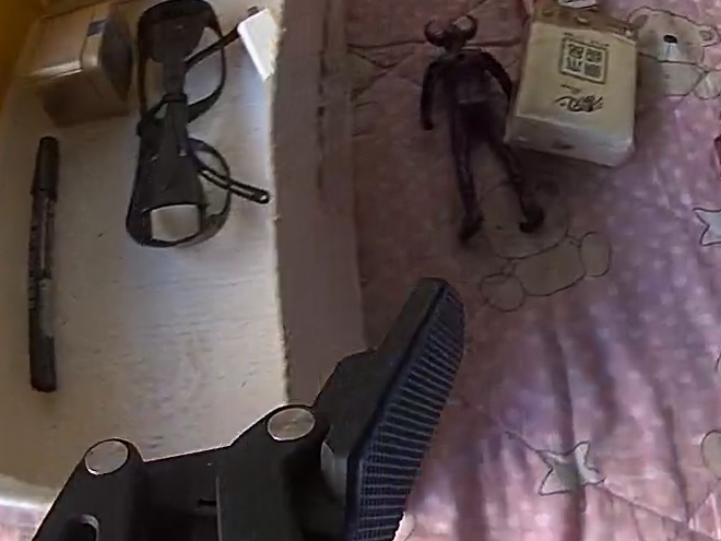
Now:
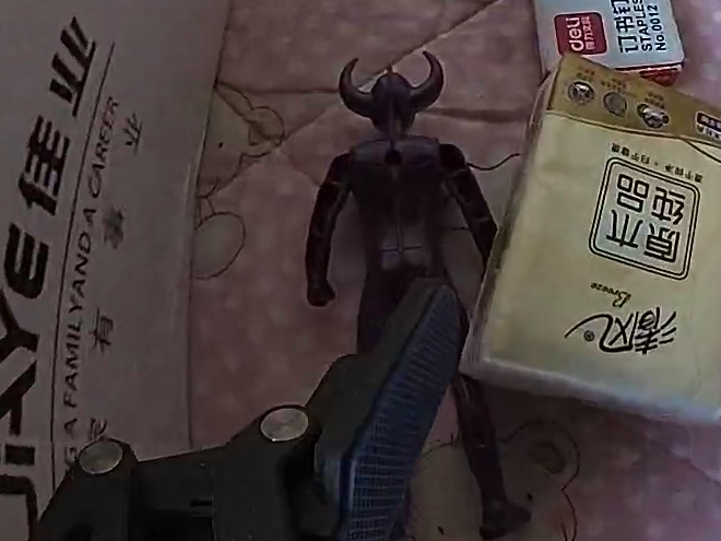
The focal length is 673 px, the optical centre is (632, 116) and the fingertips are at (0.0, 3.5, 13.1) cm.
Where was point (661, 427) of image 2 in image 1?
[606, 170]
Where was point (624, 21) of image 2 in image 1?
out of view
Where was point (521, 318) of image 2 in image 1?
[531, 97]
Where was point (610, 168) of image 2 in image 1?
[564, 41]
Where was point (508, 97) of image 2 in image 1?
[510, 34]
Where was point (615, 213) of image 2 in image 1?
[569, 58]
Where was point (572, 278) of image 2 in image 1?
[552, 82]
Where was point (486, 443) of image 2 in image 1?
[520, 179]
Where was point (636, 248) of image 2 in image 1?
[580, 71]
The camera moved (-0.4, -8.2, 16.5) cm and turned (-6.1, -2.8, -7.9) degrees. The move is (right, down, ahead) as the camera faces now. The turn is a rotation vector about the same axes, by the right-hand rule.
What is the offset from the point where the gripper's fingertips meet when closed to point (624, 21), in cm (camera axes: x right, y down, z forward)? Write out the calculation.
In image 1: out of view, so can't triangulate
Depth by eye ≈ 18.1 cm
Right of the camera = (x − centre x) × depth / focal length = (624 − 632) × 18.1 / 673 = -0.2 cm
Down from the camera = (y − centre y) × depth / focal length = (21 − 116) × 18.1 / 673 = -2.6 cm
From the fingertips = (right, down, depth) − fingertips = (-0.2, -2.6, 18.1) − (0.0, 3.5, 13.1) = (-0.2, -6.1, 5.0) cm
If I closed now, would that point be between the fingertips? no
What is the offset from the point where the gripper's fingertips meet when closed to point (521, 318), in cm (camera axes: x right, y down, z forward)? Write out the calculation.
In image 1: (531, 97)
Lens distortion: small
With the camera's turn undone = (531, 97) rotated by (6.1, 2.8, 7.9) degrees = (572, 14)
Parallax in y = 14 − 318 = -304 px
Pixels from centre = 14 − 116 = -102 px
Depth = (focal length × move down − pixels from centre × move ahead) / parallax = (673 × (-8.2) − (-102) × 16.5) / (-304) = (-5518.6 − (-1683)) / (-304) = -3835.6 / (-304) = 12.6 cm
Right of the camera ≈ -2.2 cm
Down from the camera ≈ 3.9 cm
From the fingertips = (right, down, depth) − fingertips = (-2.2, 3.9, 12.6) − (0.0, 3.5, 13.1) = (-2.2, 0.4, -0.5) cm
If I closed now, would that point be between the fingertips? maybe
